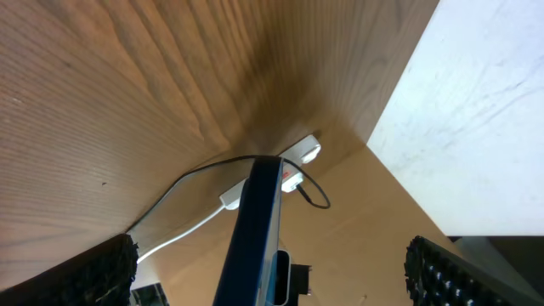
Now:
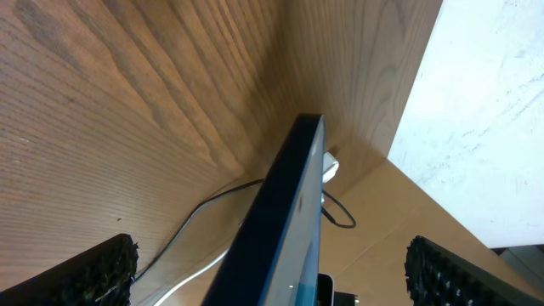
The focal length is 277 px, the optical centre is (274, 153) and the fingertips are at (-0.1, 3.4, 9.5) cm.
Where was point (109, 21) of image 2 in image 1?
out of view
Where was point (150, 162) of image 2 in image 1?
[140, 132]
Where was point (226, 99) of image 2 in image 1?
[221, 78]
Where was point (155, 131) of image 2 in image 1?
[149, 102]
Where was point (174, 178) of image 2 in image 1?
[162, 148]
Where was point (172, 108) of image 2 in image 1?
[168, 81]
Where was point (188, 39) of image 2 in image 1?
[191, 15]
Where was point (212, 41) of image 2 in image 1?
[214, 19]
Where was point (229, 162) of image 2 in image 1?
[216, 137]
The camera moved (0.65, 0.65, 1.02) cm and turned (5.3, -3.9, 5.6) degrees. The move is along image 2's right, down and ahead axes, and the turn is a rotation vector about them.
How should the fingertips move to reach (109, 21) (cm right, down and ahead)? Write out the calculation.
Same point in image 1: out of view, so can't triangulate
Depth by eye ≈ 14.1 cm
Right of the camera = (x − centre x) × depth ÷ focal length = (109 − 274) × 14.1 ÷ 277 = -8.4 cm
Down from the camera = (y − centre y) × depth ÷ focal length = (21 − 153) × 14.1 ÷ 277 = -6.7 cm
Offset = (right, down, depth) − fingertips = (-8.4, -6.7, 14.1) − (-0.1, 3.4, 9.5) = (-8.3, -10.1, 4.6) cm
Would the fingertips close on that exact spot? no
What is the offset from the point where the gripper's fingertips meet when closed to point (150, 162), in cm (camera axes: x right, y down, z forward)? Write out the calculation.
Same point in image 1: (140, 132)
Lens distortion: small
Without the rotation = (140, 132) rotated by (-5.3, 3.9, -5.6) degrees = (162, 170)
Disparity in x = 162 − 150 = 12 px
Pixels from centre = 162 − 274 = -112 px
Depth = (focal length × move right − pixels from centre × move ahead) ÷ disparity = (277 × 0.65 − (-112) × 1.02) ÷ 12 = (180.05 − (-114.24)) ÷ 12 = 294.29 ÷ 12 = 24.5 cm
Right of the camera = (x − centre x) × depth ÷ focal length = (150 − 274) × 24.5 ÷ 277 = -11.0 cm
Down from the camera = (y − centre y) × depth ÷ focal length = (162 − 153) × 24.5 ÷ 277 = 0.8 cm
Offset = (right, down, depth) − fingertips = (-11.0, 0.8, 24.5) − (-0.1, 3.4, 9.5) = (-10.9, -2.6, 15.0) cm
Would the fingertips close on that exact spot? no
